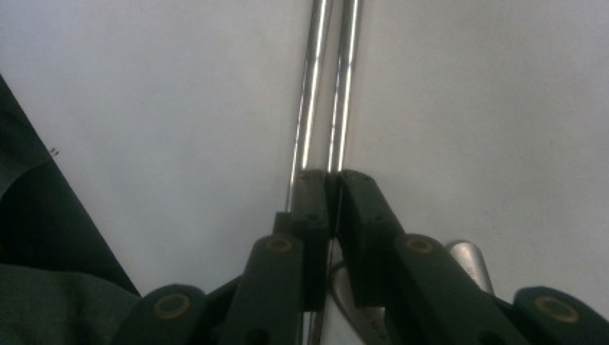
Input: Guess how far the chopsticks located at (343, 86) is from the lens. In mm, please. Reply in plain English.
Output: About 106 mm.
Input: How far away from the viewer does point (257, 49) sit? In mm, please. Reply in plain English.
Output: 105 mm or so.
Input: point (127, 235) further from lens than point (65, 269)
Write 1 for yes and 0 for no.
Output: 0
Input: From where this photo was taken, how far away is point (84, 55)? In mm, please. Reply in plain English.
Output: Roughly 106 mm.
Input: How far does the camera sit from point (476, 52)? In mm, please. Reply in plain English.
Output: 105 mm from the camera.
Input: Depth estimate for point (211, 207), please. In mm, please. Reply in plain English.
Output: Roughly 110 mm.
Input: I want to know how far point (308, 91) is from the camera. In mm, please. Reply in plain English.
Output: Looks like 106 mm.
